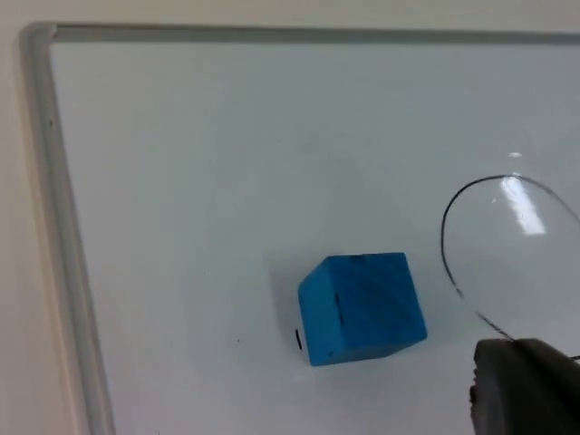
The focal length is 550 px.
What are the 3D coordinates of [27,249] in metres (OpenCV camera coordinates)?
(-0.145, 0.012, 0.306)

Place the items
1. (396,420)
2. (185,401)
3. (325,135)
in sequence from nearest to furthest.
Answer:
(185,401)
(396,420)
(325,135)

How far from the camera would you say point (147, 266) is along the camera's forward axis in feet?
1.052

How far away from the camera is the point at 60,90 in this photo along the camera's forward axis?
0.360 metres

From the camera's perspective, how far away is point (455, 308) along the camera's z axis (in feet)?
1.215

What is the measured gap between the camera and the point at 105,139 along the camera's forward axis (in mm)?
353

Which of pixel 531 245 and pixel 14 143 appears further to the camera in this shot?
pixel 531 245

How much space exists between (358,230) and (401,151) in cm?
8.5

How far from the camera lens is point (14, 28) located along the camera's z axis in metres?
0.372

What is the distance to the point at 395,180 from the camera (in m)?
0.408

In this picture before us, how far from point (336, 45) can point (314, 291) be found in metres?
0.237

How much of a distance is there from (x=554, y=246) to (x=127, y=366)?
318mm

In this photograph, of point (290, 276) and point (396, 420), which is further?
point (290, 276)

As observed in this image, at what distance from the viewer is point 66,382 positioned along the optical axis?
0.280 m

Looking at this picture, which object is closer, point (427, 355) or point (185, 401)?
point (185, 401)

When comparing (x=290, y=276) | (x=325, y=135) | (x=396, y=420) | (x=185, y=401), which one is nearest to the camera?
(x=185, y=401)

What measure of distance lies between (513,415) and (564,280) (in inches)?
14.24

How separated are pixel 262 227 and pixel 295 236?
0.023 m

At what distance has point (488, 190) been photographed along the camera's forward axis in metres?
0.432

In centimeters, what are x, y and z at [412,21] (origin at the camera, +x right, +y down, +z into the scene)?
(10.9, -18.8, 51.0)

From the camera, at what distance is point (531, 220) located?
0.430 meters

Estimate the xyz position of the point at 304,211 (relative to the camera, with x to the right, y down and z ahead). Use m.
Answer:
(0.007, -0.011, 0.372)

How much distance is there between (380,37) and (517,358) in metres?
0.423
